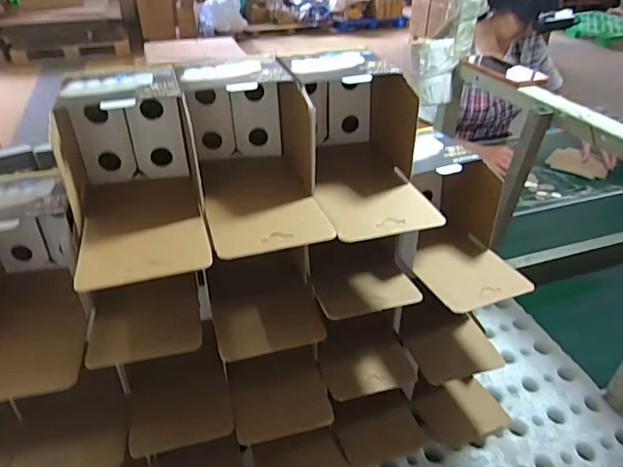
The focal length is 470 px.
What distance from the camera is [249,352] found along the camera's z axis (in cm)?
50.4

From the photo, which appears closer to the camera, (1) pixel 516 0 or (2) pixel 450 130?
(2) pixel 450 130

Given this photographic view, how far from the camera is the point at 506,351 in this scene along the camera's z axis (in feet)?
2.748

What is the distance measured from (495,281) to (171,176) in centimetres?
42.8

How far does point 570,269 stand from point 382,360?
628 mm

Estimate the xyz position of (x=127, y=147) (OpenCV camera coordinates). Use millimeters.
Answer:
(-219, -102, 555)

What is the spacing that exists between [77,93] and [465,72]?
0.695 m

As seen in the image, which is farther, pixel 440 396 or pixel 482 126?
pixel 482 126

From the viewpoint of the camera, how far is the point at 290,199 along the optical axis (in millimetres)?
536

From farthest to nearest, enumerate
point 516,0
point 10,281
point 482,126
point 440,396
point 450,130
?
point 482,126 → point 516,0 → point 450,130 → point 440,396 → point 10,281

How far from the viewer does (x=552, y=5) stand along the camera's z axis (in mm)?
1183

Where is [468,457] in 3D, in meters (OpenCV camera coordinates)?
(0.226, 0.322, 0.671)

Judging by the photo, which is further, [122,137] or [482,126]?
[482,126]

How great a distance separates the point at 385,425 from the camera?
70.4cm

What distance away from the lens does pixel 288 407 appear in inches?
23.58

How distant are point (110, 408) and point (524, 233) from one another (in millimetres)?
1122

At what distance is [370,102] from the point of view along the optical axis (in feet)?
2.069

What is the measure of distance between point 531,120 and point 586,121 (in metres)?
0.085

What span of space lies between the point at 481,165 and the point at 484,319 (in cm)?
39.8

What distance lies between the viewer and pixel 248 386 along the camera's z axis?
61.6 cm

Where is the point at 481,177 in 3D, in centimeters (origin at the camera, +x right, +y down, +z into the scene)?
(22.6, -7.4, 61.8)

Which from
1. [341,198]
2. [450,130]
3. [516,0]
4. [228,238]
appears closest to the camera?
[228,238]

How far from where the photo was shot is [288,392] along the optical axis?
2.027 feet
